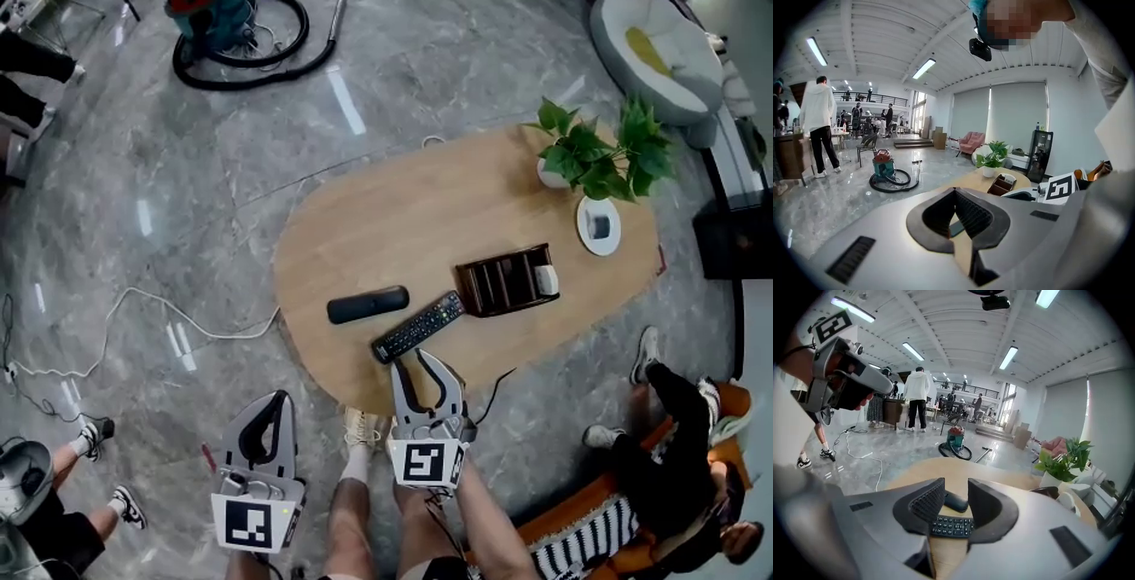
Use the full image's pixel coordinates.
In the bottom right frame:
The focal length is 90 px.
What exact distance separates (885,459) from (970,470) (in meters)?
1.096

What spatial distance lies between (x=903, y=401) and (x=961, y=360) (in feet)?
9.493

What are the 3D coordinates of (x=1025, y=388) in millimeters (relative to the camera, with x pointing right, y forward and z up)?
(3238, 2968, 2204)

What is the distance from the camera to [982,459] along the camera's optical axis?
1.487 meters

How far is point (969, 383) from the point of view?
15.643ft

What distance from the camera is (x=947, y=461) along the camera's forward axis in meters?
0.413

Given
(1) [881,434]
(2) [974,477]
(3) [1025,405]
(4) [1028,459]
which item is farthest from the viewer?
(3) [1025,405]

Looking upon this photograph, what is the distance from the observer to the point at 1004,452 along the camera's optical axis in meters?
2.023

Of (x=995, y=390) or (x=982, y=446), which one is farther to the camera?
(x=995, y=390)

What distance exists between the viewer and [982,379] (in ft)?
14.630

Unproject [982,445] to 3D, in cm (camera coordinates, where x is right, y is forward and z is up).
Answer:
(70.3, 217.7, -24.5)

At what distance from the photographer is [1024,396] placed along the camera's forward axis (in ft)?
10.574

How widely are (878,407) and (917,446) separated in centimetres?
160.3

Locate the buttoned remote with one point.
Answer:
[953,526]

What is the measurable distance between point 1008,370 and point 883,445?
4.511 meters

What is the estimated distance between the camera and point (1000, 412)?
4816mm

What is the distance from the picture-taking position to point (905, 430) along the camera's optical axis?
6.595 feet

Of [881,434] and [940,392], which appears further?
[940,392]
